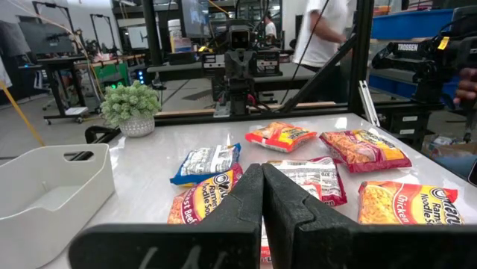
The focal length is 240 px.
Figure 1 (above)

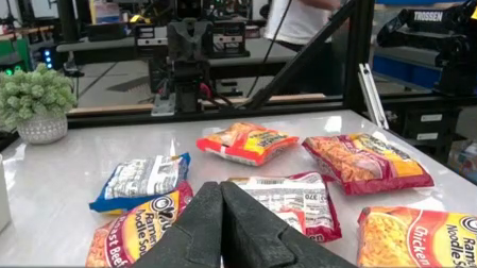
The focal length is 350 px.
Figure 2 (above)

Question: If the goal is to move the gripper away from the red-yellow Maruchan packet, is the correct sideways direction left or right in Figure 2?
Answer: left

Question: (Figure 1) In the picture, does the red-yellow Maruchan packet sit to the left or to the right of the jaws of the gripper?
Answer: right

